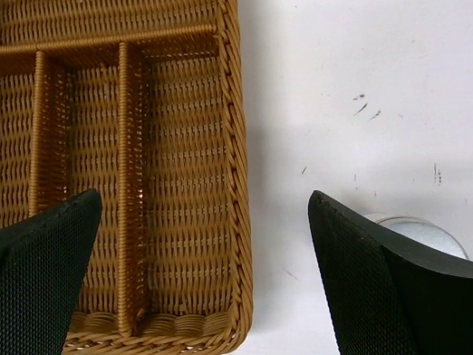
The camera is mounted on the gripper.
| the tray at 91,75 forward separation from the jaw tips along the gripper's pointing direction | 8.7 in. |
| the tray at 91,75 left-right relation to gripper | Left. |
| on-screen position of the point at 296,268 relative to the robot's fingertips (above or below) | Below. |
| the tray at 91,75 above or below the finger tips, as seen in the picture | Above. |
